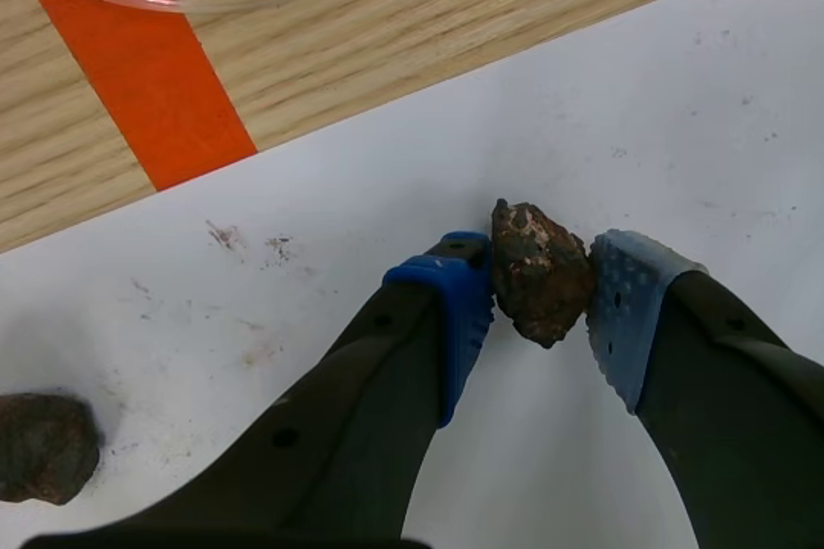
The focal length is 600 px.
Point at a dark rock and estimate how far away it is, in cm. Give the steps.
Pixel: (48, 438)
Opposite edges: (47, 395), (47, 500)
Apparent size = 500 - 395 = 105 px
True size ≈ 2.0 cm
Distance from the camera = focal length · true size / apparent size = 600 · 2.0 / 105 = 11.4 cm
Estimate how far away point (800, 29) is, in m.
0.11
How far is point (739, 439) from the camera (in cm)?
9.1
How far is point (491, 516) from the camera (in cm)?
14.3
